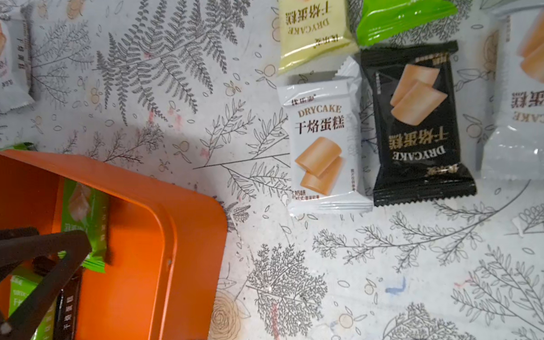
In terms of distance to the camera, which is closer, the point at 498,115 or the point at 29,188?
the point at 498,115

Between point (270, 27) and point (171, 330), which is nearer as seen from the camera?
point (171, 330)

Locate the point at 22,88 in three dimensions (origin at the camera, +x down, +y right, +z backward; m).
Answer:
(-0.070, -0.230, -0.316)

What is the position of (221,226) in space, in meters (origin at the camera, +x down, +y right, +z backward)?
(0.039, -0.035, -0.224)

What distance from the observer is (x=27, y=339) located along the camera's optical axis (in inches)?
7.46

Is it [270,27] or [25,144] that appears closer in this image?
[270,27]

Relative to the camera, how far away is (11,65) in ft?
1.03

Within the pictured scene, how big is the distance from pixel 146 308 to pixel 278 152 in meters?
0.17

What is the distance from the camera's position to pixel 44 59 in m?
0.32

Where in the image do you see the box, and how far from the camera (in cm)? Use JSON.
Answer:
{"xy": [131, 289], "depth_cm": 26.8}

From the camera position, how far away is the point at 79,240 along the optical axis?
0.23 m

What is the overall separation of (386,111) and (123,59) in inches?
8.96

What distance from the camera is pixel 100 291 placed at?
282mm

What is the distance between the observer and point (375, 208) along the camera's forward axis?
18.5 centimetres

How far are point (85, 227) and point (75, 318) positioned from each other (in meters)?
0.08

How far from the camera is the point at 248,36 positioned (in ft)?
0.75

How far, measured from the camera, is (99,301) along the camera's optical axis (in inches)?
11.14

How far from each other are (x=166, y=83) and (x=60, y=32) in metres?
0.14
